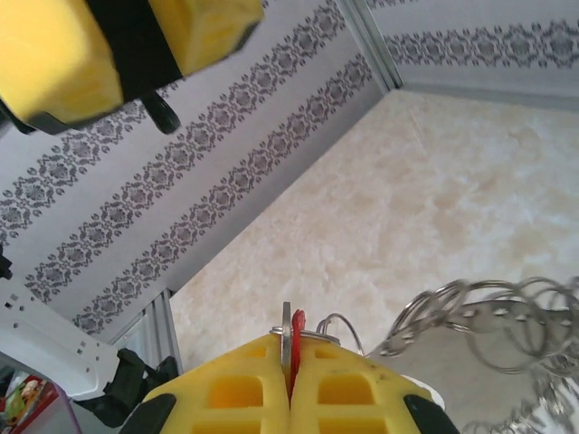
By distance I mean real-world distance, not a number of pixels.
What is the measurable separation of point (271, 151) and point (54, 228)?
1.553ft

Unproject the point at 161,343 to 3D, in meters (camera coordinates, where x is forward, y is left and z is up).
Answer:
(0.712, 0.258, -0.246)

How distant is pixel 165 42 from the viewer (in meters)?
0.137

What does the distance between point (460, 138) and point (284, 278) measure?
37.7 centimetres

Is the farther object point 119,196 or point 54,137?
point 119,196

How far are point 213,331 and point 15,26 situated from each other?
2.053 ft

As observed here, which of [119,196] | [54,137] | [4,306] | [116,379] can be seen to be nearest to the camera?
[4,306]

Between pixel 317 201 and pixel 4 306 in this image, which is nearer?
pixel 4 306

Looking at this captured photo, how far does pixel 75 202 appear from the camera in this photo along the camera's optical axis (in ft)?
2.279

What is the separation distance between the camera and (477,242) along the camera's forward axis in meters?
0.448

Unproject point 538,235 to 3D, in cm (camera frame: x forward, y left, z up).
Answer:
(40.8, -28.8, -1.7)

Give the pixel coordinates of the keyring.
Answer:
[493, 325]

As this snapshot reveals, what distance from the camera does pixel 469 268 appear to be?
1.415ft

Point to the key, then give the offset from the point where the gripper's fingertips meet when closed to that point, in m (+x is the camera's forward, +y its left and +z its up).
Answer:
(297, 324), offset (-0.007, -0.001, 0.010)

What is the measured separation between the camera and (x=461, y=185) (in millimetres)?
521

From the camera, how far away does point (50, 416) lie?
2.549ft

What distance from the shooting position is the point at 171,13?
10.3 centimetres

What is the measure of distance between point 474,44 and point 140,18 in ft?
2.076

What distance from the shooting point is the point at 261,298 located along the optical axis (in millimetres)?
622
